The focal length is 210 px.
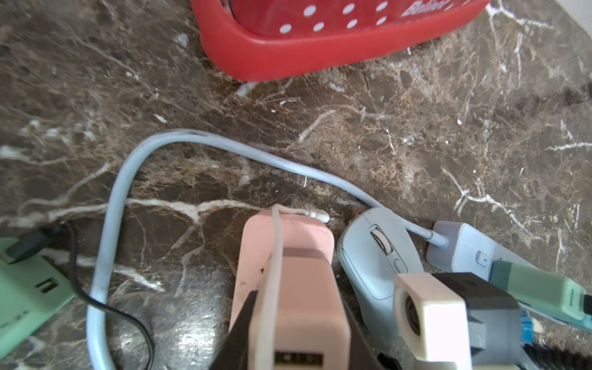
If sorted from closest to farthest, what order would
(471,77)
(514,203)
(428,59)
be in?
(428,59)
(471,77)
(514,203)

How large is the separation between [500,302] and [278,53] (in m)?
0.16

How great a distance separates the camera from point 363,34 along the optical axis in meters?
0.14

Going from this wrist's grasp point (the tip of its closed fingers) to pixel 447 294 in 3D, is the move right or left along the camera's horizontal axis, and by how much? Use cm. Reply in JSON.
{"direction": "right", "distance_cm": 7.3}

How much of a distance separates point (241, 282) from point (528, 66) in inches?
17.44

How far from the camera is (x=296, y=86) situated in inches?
6.36

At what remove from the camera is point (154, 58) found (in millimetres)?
127

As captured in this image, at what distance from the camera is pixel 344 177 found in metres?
0.17

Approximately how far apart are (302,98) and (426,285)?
140 millimetres

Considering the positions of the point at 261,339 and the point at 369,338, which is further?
the point at 369,338

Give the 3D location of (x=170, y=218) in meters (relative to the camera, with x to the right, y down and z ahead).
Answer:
(-0.077, 0.020, 0.129)

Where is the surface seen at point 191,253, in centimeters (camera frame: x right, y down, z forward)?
(-6.5, 4.1, 13.3)

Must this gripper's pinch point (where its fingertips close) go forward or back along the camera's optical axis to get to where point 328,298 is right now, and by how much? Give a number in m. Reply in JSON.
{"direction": "back", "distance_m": 0.029}

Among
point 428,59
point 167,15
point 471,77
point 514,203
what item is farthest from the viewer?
point 514,203

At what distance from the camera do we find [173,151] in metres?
0.13

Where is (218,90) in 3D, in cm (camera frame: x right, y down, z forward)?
(-5.1, -6.0, 14.1)

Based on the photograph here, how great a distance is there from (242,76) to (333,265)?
0.14m

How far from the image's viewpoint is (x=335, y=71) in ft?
0.57

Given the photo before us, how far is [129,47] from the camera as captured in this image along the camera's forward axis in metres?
0.12

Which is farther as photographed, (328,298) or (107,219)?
(107,219)

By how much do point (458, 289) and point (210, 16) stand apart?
180 millimetres

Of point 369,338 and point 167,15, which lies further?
point 369,338

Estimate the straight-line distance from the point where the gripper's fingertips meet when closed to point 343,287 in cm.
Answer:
9.2

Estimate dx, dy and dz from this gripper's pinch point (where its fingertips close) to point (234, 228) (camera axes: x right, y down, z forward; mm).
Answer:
(-41, -22, 48)

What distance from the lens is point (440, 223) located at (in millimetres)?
206

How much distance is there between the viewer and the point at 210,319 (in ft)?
0.45

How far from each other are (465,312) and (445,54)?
245 millimetres
